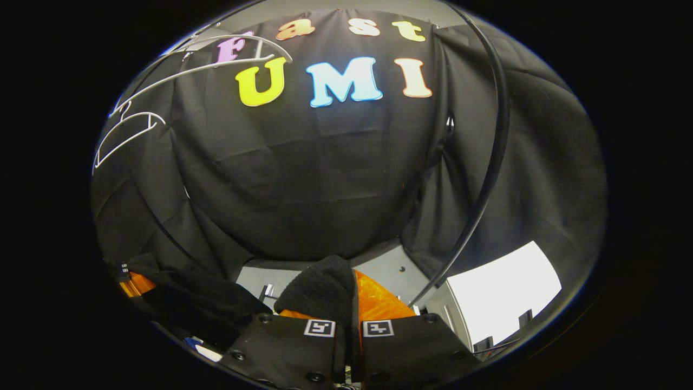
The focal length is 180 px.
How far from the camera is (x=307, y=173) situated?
0.824 meters

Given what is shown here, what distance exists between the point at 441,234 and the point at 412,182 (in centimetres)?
38.6

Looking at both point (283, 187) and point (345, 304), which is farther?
point (283, 187)

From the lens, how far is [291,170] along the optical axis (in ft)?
2.654

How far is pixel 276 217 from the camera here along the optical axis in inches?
35.71

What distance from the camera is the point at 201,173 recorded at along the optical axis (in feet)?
2.395

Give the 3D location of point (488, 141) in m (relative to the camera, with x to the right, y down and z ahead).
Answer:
(0.653, -0.306, 0.566)

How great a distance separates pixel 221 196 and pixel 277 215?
37.5 centimetres

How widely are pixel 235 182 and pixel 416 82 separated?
111.9 centimetres

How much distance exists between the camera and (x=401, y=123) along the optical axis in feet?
2.440

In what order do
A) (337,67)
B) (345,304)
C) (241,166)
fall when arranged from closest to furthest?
(345,304)
(337,67)
(241,166)

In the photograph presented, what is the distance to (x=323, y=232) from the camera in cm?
97.9

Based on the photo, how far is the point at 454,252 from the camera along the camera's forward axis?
0.283 meters

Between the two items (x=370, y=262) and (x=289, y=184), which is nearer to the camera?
(x=289, y=184)

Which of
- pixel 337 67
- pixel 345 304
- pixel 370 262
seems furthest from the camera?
pixel 370 262

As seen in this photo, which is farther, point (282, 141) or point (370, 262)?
point (370, 262)

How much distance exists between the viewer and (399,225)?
3.639ft

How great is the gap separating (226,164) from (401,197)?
1.013 meters

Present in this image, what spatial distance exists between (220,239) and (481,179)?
1555mm

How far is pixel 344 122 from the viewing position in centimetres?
73.8

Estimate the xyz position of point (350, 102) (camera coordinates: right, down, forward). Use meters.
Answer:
(0.012, -0.512, 0.692)

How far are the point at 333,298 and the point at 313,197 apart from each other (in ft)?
2.656

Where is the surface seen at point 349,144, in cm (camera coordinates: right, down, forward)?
(0.7, -29.4, 78.6)
